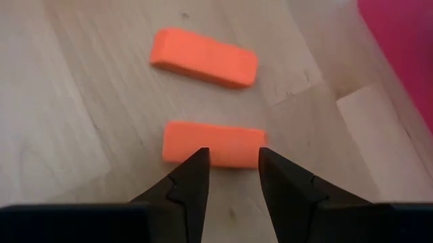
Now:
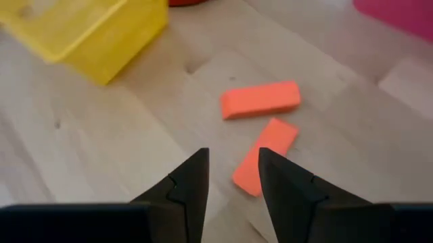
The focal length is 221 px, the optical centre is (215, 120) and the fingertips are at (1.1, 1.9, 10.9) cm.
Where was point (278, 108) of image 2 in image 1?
[224, 80]
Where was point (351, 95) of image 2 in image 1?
[307, 101]
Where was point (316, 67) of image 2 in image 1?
[287, 50]
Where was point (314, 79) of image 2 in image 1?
[278, 63]
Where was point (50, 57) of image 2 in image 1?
out of view
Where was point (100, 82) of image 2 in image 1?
out of view
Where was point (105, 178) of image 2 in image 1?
out of view
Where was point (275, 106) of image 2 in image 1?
[222, 77]
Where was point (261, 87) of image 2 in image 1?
[215, 43]
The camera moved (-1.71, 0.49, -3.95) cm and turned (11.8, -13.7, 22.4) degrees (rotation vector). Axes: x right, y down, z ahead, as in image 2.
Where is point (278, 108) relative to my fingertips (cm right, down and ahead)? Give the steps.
Match in image 1: (224, 80)
Lens distortion: small
Without the rotation = (224, 80) rotated by (-11.8, 13.7, -22.4) degrees = (269, 114)
Disparity in x = 269 - 278 = -9 px, too small to triangulate
Depth ≈ 16.0 cm
Right of the camera = (x - centre x) * depth / focal length = (278 - 215) * 16.0 / 221 = 4.6 cm
Down from the camera = (y - centre y) * depth / focal length = (108 - 120) * 16.0 / 221 = -0.9 cm
From the fingertips = (right, down, depth) - fingertips = (4.6, -0.9, 16.0) - (1.1, 1.9, 10.9) = (3.5, -2.8, 5.1) cm
If I closed now, would that point be between the fingertips? no
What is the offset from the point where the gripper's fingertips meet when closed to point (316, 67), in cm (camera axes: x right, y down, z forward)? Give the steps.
Match in image 1: (287, 50)
Lens distortion: small
Without the rotation = (287, 50) rotated by (-11.8, 13.7, -22.4) degrees = (318, 59)
Disparity in y = 59 - 67 = -8 px, too small to triangulate
Depth ≈ 17.9 cm
Right of the camera ≈ 8.3 cm
Down from the camera ≈ -4.4 cm
From the fingertips = (right, down, depth) - fingertips = (8.3, -4.4, 17.9) - (1.1, 1.9, 10.9) = (7.2, -6.3, 7.0) cm
If I closed now, would that point be between the fingertips? no
